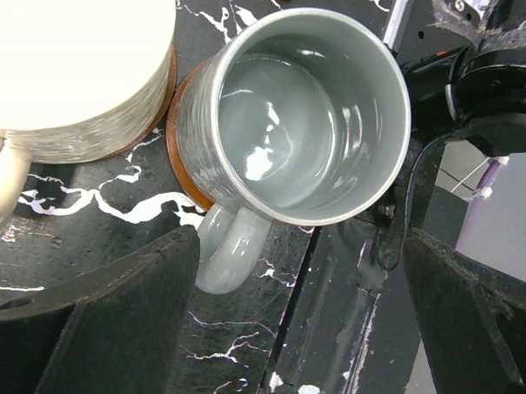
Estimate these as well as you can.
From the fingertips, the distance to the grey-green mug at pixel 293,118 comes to 9.7 centimetres.
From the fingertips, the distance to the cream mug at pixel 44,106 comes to 9.6 centimetres.
